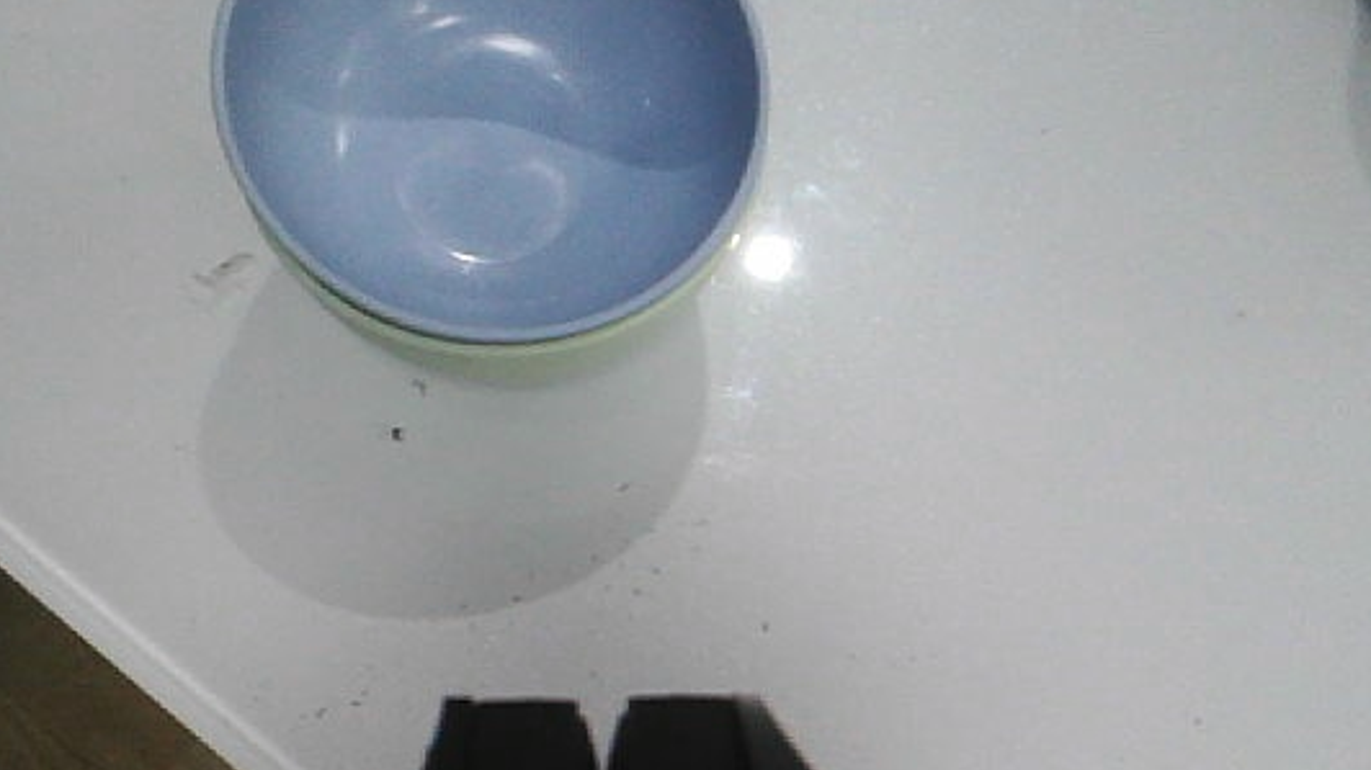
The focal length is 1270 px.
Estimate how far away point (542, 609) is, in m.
0.334
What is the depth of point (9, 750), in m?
1.023
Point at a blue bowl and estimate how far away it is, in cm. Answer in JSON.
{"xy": [493, 81], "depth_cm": 36.6}
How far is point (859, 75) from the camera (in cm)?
40.4
